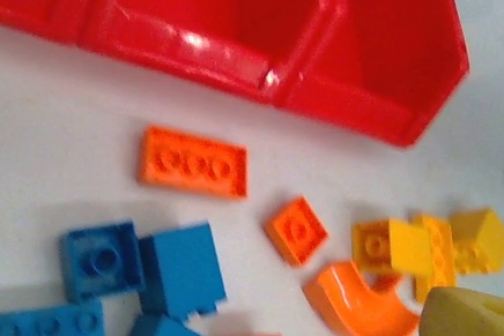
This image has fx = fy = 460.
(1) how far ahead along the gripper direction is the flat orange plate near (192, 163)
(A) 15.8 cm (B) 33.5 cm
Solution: A
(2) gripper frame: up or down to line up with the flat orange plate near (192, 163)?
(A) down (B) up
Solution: A
